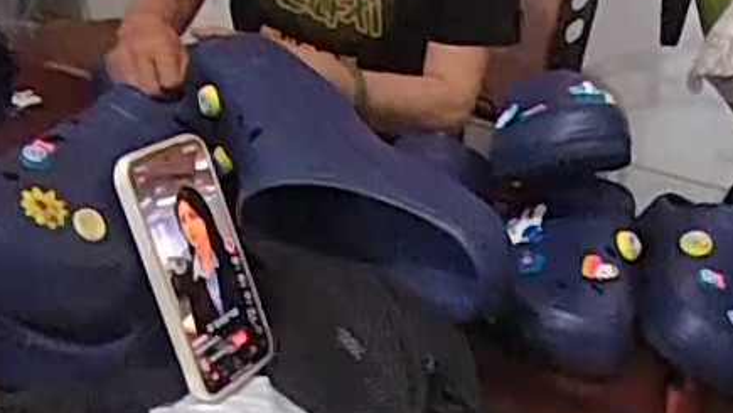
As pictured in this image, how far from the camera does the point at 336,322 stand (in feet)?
2.087

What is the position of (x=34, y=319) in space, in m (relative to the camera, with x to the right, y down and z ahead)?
(-0.199, 0.068, 0.567)

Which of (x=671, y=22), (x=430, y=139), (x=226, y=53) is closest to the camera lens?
(x=226, y=53)

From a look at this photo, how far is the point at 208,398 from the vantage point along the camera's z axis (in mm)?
612

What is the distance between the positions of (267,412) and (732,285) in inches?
15.83

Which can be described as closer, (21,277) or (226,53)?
(21,277)

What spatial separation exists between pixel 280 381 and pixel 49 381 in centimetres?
15.5

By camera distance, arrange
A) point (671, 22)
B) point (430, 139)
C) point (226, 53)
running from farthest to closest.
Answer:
point (671, 22) > point (430, 139) > point (226, 53)

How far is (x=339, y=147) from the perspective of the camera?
64.9 cm

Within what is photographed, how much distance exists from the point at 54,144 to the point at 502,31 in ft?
3.949

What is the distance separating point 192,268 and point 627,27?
1082mm

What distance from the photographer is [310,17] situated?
1.158m

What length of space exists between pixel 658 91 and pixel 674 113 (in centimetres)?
6.9

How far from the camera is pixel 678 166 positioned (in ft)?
5.993

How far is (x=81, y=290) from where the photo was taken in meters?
0.564

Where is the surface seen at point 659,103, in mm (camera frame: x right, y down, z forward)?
(540, -189, 1766)

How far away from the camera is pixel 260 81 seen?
70.1cm

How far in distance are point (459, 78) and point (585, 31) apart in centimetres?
39.1

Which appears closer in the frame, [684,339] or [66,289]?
[66,289]

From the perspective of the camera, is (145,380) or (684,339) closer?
(145,380)

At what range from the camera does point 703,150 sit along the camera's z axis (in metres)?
1.818

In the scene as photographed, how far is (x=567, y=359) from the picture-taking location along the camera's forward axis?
2.301 feet

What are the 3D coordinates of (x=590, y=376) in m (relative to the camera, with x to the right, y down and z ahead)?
(0.166, 0.126, 0.708)
